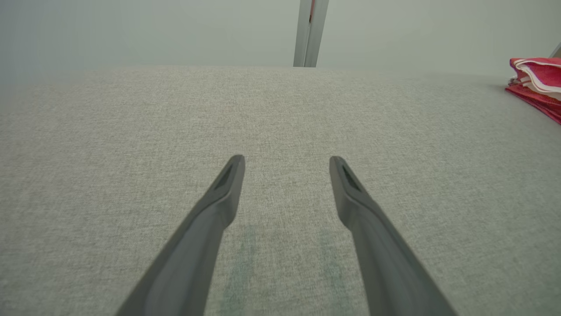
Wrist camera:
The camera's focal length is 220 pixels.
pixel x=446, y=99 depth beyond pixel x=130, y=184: 14 centimeters
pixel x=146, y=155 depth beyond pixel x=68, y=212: 4 centimeters
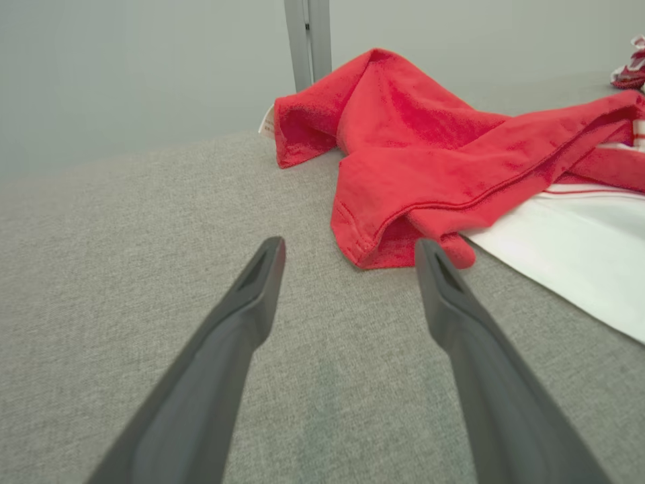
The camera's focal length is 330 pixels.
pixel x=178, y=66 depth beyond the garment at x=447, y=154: 33 centimeters
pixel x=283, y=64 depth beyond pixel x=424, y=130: 34 centimeters
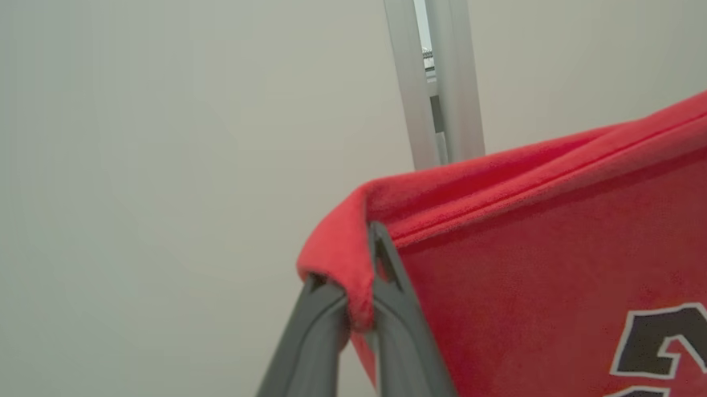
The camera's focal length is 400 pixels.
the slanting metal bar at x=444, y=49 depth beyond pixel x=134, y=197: 7 centimeters
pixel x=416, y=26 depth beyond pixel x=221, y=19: 6 centimeters
